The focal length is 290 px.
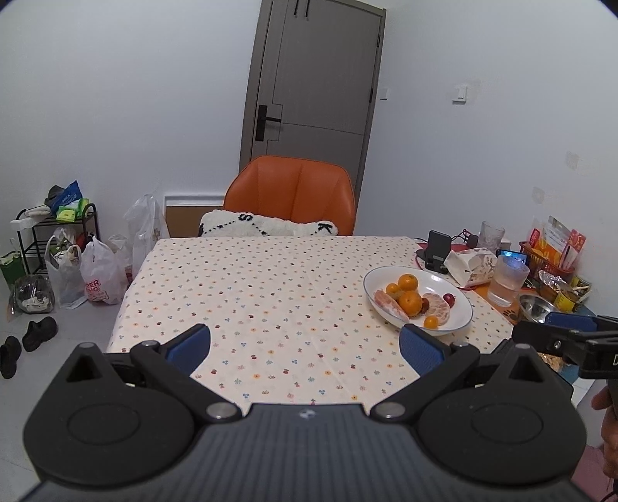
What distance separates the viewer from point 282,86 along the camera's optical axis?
160.0 cm

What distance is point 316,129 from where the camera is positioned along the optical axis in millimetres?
1802

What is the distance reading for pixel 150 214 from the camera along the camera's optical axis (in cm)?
149.8

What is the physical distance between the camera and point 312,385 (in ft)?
1.057

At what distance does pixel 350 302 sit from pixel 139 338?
0.348m

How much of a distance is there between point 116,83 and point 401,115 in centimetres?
180.6

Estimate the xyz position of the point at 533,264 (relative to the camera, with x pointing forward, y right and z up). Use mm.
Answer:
(713, 730, -22)

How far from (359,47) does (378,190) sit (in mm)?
1056

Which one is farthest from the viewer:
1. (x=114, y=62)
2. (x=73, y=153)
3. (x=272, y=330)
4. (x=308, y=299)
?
(x=73, y=153)

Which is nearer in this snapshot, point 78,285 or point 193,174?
point 78,285

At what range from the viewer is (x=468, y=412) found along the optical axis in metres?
0.050

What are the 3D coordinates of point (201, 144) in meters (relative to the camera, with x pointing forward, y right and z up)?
(1.629, -0.665, 0.717)

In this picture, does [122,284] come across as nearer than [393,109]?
Yes

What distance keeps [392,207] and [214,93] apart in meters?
1.327

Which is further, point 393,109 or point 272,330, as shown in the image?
point 393,109

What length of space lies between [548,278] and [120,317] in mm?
1030

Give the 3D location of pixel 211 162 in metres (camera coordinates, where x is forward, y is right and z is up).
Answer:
(1.703, -0.609, 0.612)

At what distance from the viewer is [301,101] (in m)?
1.682

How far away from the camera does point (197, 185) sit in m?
1.739

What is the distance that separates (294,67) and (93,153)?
4.669ft

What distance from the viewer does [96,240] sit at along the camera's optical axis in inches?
49.06

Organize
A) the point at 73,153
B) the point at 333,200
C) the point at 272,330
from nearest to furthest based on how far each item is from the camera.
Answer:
the point at 272,330 → the point at 333,200 → the point at 73,153

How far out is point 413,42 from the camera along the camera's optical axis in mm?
1310
